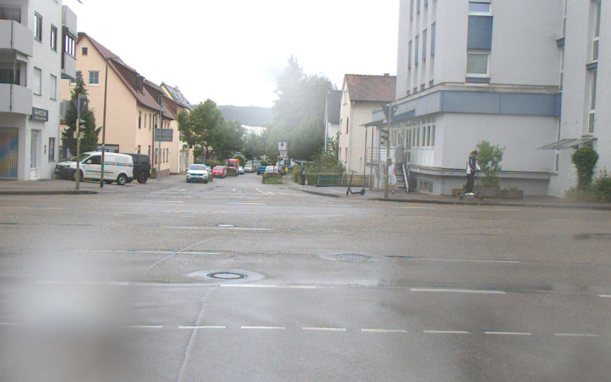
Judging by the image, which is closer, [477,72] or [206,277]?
[206,277]

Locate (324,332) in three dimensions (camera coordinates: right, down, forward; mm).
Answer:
(211, 1497, 8735)

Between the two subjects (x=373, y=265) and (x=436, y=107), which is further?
(x=436, y=107)

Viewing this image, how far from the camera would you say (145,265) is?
46.4 ft

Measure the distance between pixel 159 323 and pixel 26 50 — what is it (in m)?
31.1

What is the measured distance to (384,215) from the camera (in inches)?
966

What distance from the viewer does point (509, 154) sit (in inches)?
1495

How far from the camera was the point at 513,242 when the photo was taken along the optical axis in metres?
18.9

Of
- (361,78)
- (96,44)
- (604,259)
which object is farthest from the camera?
(361,78)

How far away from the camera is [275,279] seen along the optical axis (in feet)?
41.8

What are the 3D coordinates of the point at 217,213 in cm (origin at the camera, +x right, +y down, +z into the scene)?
(-273, 66, 2415)

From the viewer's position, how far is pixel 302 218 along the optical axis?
75.2ft

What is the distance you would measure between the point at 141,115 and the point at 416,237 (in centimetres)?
5203

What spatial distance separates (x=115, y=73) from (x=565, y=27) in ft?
128

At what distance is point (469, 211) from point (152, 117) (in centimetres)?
5328

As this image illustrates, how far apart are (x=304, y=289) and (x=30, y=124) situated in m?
31.0

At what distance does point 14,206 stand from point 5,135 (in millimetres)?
15431

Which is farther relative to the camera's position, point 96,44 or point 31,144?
point 96,44

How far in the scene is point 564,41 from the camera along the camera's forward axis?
3696 centimetres

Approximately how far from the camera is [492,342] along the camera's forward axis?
336 inches

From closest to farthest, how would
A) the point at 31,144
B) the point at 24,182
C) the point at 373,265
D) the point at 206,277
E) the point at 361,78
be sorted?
the point at 206,277
the point at 373,265
the point at 24,182
the point at 31,144
the point at 361,78

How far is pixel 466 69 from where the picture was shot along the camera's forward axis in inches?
1490

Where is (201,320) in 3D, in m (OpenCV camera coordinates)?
(-1.25, 1.48, 9.39)
